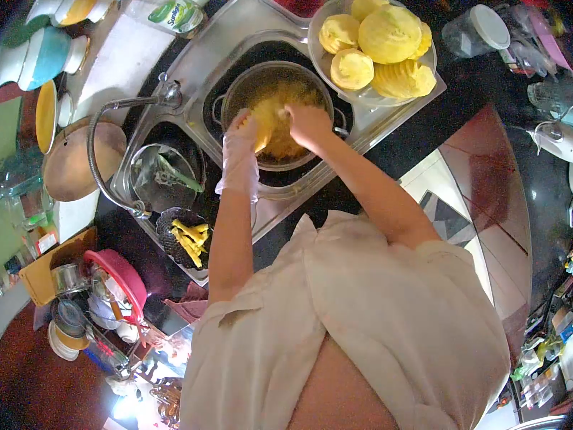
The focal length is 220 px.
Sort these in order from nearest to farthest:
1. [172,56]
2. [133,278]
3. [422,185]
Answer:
[172,56]
[133,278]
[422,185]

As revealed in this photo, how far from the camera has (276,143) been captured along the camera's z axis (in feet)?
1.896

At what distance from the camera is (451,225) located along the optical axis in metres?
1.240

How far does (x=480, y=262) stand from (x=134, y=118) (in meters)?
2.238

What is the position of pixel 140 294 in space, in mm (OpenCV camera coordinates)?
(-625, 337, 750)

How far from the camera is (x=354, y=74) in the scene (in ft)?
0.849

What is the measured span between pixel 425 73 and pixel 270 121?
0.334 m

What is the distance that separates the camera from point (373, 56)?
24.0 centimetres

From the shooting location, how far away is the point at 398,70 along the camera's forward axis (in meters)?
0.242

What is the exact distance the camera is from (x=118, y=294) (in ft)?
1.918

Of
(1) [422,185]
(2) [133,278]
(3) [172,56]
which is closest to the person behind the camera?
(3) [172,56]

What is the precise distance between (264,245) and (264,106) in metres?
0.333

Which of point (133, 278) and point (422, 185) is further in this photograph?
point (422, 185)

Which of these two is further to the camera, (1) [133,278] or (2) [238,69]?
(1) [133,278]

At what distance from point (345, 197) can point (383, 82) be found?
257mm

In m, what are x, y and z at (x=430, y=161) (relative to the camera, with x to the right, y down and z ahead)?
(0.886, -0.335, 1.126)

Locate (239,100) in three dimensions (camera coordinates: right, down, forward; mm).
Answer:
(-110, -267, 457)

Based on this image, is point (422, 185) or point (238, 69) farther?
point (422, 185)

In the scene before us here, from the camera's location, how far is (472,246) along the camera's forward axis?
1259 mm

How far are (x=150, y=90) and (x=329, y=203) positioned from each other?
539 millimetres

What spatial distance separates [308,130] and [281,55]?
20.9cm

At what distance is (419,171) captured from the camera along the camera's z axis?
1.163m

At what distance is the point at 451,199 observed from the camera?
1140 millimetres
